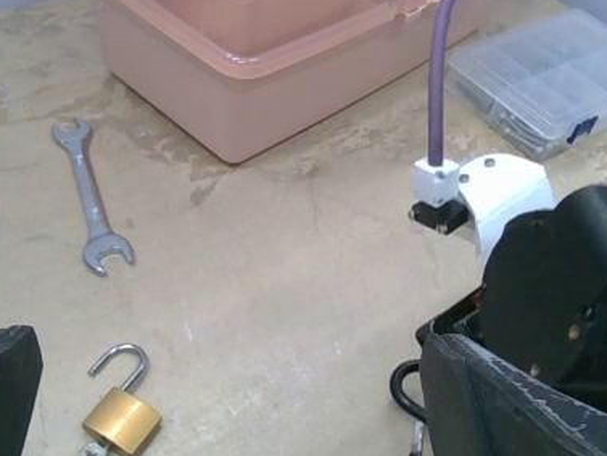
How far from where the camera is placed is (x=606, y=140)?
686mm

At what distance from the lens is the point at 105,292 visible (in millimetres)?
479

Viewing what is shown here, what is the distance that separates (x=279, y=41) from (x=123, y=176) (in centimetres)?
17.1

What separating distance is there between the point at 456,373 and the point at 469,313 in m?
0.226

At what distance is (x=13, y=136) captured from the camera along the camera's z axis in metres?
0.572

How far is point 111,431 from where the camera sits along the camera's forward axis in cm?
39.8

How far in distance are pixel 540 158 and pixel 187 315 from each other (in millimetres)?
362

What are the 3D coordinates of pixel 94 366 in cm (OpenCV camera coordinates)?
(-13.6, 8.9, 43.9)

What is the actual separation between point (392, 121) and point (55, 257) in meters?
0.332

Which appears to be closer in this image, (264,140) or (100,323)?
(100,323)

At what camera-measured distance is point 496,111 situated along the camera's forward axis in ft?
2.162

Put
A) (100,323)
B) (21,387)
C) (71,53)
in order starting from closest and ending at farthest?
(21,387)
(100,323)
(71,53)

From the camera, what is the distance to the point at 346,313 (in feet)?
1.641

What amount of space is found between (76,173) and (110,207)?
4.5 centimetres

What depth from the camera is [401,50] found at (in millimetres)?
633

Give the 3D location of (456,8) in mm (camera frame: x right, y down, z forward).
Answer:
(146, -211, 675)

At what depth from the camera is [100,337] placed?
0.455m

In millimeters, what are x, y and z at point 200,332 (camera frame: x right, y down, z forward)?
(-71, 71, 470)

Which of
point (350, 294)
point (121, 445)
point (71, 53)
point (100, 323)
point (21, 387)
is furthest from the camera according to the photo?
point (71, 53)

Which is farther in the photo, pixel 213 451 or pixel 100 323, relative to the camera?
pixel 100 323

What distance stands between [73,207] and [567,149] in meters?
0.451

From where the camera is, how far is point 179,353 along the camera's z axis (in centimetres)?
45.7

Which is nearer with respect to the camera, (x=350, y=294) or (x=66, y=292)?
(x=66, y=292)
